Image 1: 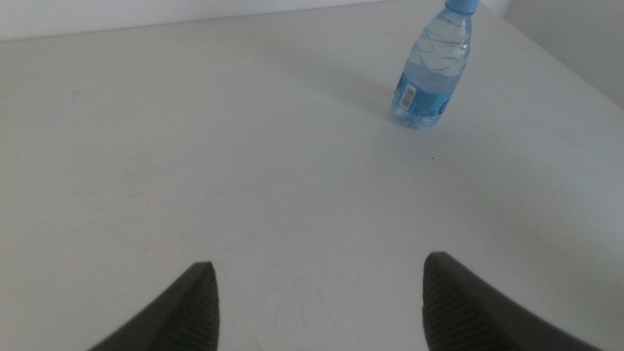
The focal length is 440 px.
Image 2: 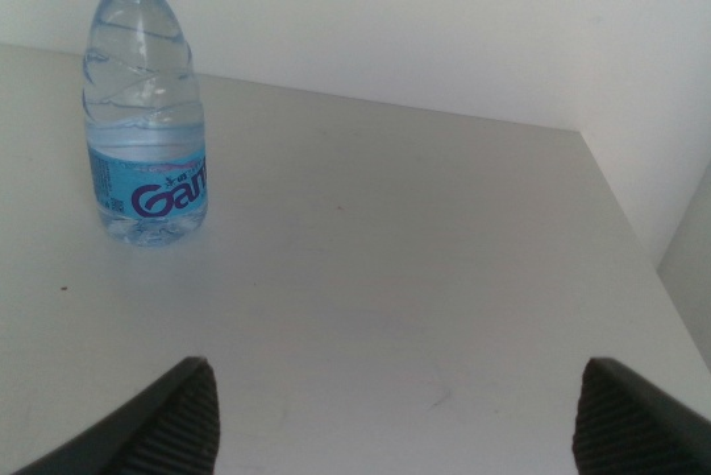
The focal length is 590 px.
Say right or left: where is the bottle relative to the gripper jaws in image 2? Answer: Left
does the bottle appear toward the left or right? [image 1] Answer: Right
